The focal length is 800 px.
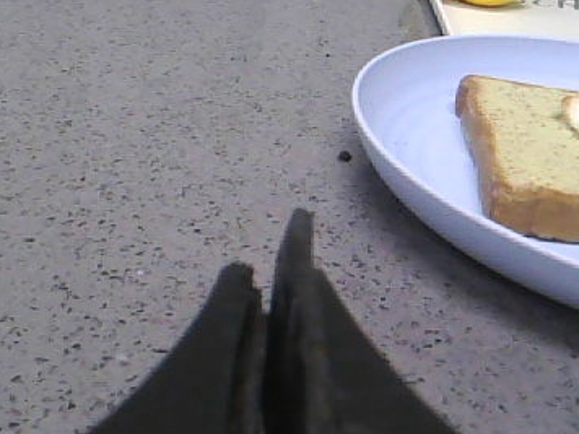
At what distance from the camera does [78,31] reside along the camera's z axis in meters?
0.428

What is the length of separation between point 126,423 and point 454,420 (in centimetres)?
15.2

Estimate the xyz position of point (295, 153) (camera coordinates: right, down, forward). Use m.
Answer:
(0.002, -0.027, 0.333)

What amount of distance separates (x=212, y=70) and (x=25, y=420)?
24.0 centimetres

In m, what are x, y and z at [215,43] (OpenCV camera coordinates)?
(-0.041, -0.097, 0.437)

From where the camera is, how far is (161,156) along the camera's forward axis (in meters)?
0.316

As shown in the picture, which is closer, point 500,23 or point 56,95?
point 56,95

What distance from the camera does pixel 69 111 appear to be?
34.3 cm

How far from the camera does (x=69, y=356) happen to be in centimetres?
21.6

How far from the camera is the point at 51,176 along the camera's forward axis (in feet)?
0.962

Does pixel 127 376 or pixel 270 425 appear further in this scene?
pixel 127 376

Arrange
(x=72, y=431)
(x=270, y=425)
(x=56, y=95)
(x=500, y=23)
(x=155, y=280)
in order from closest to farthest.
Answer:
(x=270, y=425), (x=72, y=431), (x=155, y=280), (x=56, y=95), (x=500, y=23)

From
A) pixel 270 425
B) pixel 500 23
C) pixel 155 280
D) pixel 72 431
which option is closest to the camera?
pixel 270 425

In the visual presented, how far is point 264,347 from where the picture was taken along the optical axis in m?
0.115

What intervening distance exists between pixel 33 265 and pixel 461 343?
0.131 meters

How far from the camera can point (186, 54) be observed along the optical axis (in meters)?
0.415

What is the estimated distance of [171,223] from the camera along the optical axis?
276 millimetres

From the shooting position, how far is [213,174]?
308 millimetres

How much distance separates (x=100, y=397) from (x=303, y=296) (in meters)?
0.115

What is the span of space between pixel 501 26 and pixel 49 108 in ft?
1.007

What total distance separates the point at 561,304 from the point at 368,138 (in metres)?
0.083

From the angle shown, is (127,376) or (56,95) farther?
(56,95)

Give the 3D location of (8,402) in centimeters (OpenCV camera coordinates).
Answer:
(-6.9, 4.5, 20.1)
